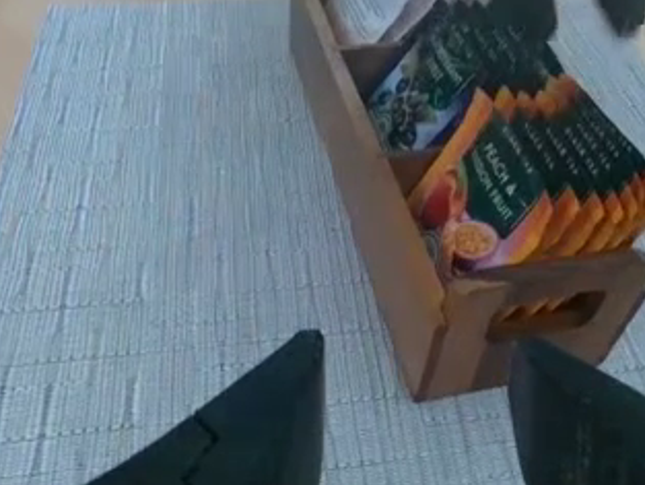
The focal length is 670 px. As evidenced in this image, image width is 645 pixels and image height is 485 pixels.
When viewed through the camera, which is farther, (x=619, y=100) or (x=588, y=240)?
(x=619, y=100)

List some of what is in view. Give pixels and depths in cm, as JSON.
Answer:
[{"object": "wooden tray", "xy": [402, 296], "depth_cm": 24.4}]

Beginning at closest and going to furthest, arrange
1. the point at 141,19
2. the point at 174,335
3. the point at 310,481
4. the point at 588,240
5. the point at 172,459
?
1. the point at 172,459
2. the point at 310,481
3. the point at 588,240
4. the point at 174,335
5. the point at 141,19

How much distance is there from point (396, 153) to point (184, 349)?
0.364ft

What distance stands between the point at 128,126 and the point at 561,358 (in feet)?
0.979

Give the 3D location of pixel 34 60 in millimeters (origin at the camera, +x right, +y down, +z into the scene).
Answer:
(-160, -101, 386)

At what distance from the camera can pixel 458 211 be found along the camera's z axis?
0.766 ft

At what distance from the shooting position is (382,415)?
24.2 cm

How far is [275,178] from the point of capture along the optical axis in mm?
326

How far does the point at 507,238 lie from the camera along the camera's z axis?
0.701 feet

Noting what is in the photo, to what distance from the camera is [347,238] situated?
0.985 ft

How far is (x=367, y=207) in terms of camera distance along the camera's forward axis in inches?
10.86

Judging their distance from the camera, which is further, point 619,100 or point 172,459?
point 619,100

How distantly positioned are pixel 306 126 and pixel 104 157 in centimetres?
10.1

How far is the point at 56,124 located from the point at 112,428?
17.8cm

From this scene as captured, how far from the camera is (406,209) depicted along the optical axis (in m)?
0.240

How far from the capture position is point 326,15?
36.2 cm

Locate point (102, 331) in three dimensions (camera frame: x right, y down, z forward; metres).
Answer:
(-0.085, 0.034, 0.265)
